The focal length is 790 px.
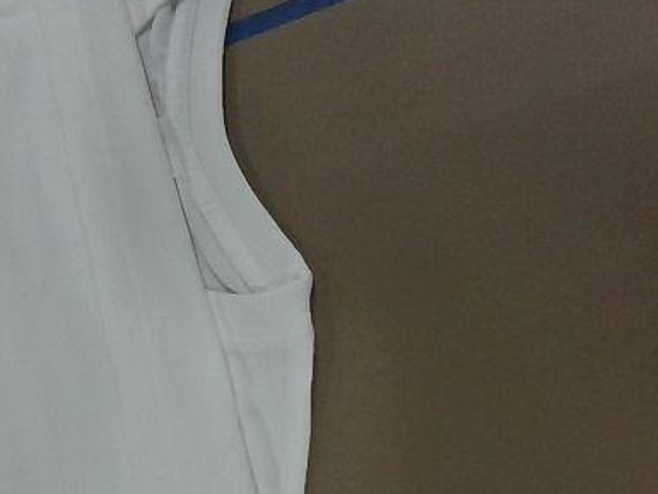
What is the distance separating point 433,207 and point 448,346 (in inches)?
2.36

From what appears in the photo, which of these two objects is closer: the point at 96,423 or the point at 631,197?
the point at 631,197

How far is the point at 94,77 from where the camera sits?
1.265 feet

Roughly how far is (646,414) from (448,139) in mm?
139

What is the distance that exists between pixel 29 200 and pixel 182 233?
0.085m

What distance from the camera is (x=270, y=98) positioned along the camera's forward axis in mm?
365

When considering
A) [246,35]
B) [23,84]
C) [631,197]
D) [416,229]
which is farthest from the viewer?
[23,84]

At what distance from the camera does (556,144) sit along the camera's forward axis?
0.331m

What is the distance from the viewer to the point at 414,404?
1.121 ft

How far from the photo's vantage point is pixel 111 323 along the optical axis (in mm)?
379

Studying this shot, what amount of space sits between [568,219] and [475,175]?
0.141 feet

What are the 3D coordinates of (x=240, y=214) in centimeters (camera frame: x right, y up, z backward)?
(-4.1, 1.5, -36.2)

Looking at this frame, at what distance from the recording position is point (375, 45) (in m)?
0.353

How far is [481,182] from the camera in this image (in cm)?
33.8

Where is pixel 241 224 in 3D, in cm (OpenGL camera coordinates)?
(-4.0, 1.0, -36.2)

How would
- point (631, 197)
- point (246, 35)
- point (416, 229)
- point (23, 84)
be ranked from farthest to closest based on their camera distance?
1. point (23, 84)
2. point (246, 35)
3. point (416, 229)
4. point (631, 197)

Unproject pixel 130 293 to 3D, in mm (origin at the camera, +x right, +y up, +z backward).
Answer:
(-94, -22, -377)

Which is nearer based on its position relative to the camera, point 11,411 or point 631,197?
point 631,197

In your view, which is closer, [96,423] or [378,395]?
[378,395]

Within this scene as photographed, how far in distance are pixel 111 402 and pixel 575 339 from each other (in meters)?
0.213

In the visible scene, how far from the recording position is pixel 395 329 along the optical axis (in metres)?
0.345

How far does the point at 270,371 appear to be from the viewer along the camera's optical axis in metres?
0.355

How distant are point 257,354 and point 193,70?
13.6 cm
